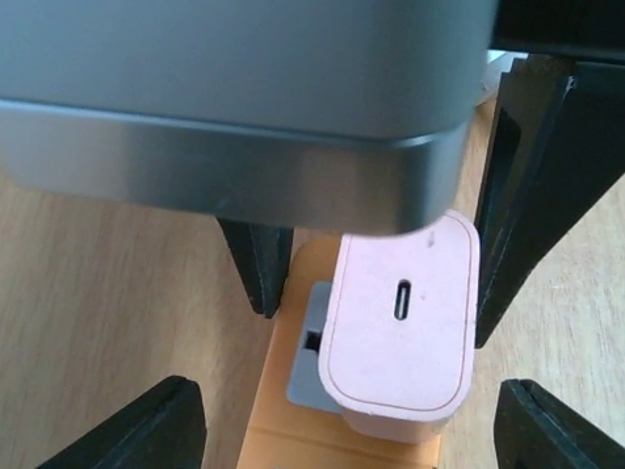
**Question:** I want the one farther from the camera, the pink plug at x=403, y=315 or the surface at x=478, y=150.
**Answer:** The surface at x=478, y=150

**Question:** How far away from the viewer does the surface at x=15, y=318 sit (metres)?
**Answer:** 0.179 metres

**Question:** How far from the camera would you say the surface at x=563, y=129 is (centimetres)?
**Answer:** 8.4 centimetres

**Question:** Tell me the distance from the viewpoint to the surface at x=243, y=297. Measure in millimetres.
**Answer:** 177 millimetres

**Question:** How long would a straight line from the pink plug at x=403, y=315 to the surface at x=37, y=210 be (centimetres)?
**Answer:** 15.6 centimetres

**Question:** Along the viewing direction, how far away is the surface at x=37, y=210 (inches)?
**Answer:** 7.7 inches

